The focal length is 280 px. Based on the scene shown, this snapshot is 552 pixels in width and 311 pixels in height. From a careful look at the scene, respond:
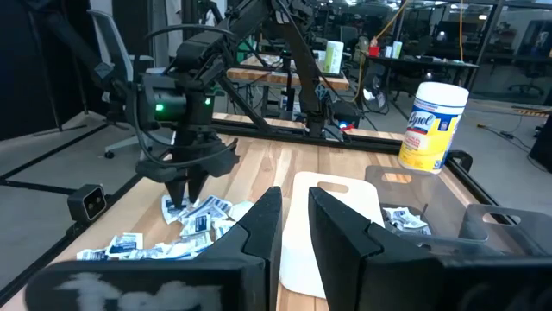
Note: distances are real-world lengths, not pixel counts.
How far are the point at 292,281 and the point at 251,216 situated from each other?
33.7 centimetres

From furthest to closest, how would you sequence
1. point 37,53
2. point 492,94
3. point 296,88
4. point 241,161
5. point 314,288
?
point 492,94 → point 37,53 → point 296,88 → point 241,161 → point 314,288

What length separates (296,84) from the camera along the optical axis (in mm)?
1812

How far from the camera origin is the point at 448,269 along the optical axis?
3.8 cm

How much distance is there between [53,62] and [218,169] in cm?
310.4

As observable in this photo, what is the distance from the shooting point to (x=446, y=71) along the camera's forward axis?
3.557 metres

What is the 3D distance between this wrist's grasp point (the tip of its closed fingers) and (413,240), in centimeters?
33.4

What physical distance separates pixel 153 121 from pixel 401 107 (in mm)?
4283

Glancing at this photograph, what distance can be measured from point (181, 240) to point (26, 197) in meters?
2.120

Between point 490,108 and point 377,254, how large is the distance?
18.241 ft

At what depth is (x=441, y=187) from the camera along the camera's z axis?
0.521 meters

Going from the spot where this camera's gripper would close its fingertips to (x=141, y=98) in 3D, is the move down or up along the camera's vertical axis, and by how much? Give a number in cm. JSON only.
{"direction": "up", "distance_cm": 9.3}

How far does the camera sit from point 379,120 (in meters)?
3.483

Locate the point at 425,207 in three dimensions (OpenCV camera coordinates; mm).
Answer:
(298, 106, 550)

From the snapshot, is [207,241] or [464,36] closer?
[207,241]

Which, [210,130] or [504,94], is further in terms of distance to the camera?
[504,94]

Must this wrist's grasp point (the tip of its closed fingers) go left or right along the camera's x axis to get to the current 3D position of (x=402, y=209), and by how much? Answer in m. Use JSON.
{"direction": "right", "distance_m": 0.230}

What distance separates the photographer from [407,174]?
1.844 feet

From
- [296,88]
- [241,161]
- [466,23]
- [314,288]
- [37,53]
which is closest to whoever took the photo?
[314,288]

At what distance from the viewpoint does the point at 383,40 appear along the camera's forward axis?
149.90 inches

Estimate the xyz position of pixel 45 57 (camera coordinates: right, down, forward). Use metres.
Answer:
(-2.115, -0.888, 2.540)

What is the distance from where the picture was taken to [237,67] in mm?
2008

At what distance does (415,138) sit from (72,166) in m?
2.557

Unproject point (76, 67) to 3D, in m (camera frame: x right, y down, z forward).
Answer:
(-2.079, -0.901, 2.887)

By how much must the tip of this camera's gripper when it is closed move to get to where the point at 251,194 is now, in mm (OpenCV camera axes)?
(-60, 65, 470)

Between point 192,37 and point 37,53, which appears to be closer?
point 192,37

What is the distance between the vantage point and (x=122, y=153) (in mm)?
2504
